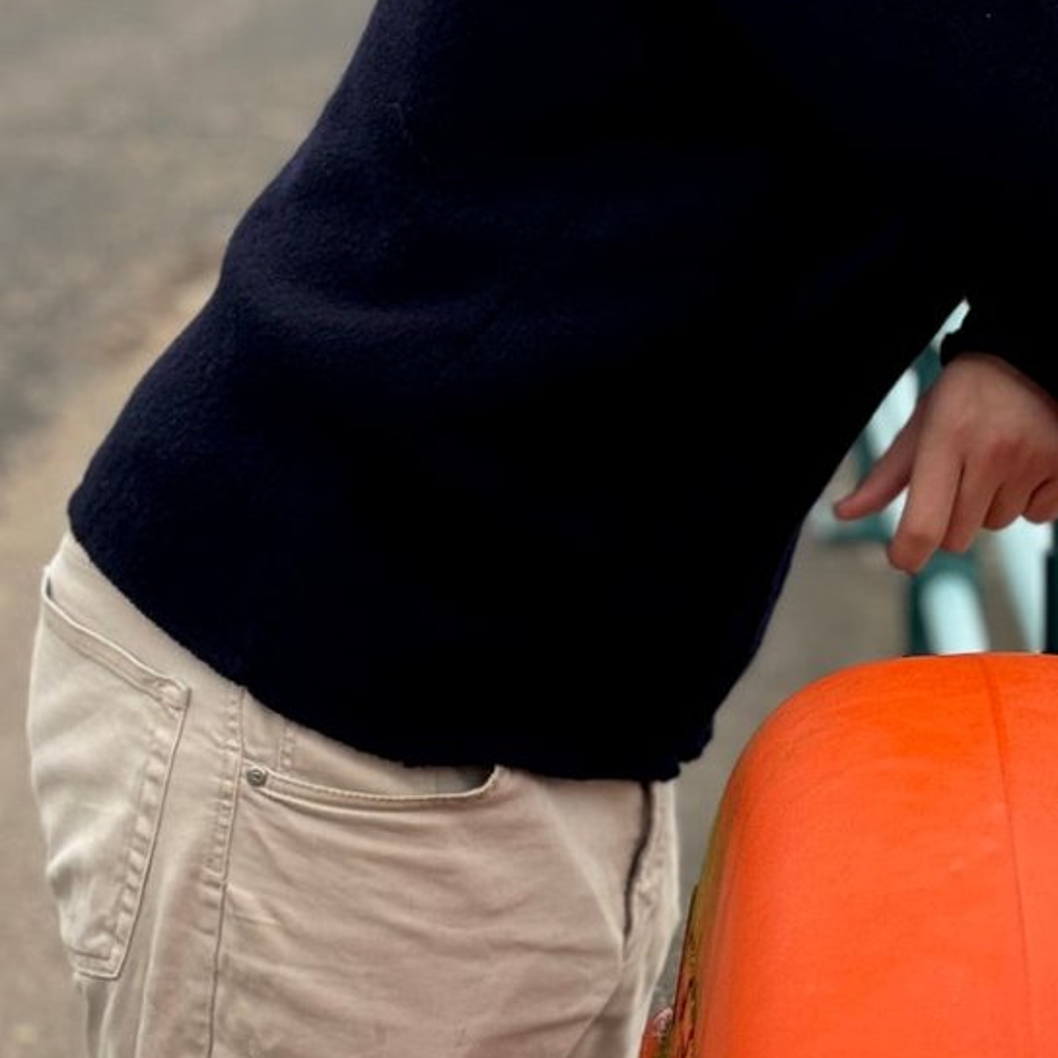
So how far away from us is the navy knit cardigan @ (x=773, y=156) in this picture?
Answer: 1.718 m.
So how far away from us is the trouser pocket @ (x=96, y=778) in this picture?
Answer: 1.847 m.
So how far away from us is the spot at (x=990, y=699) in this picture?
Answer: 1.638 m.
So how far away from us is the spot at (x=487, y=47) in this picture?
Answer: 1.718 m.
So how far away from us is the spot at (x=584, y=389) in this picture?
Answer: 1.732 m.
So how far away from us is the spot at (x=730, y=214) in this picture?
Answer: 1.721 m.
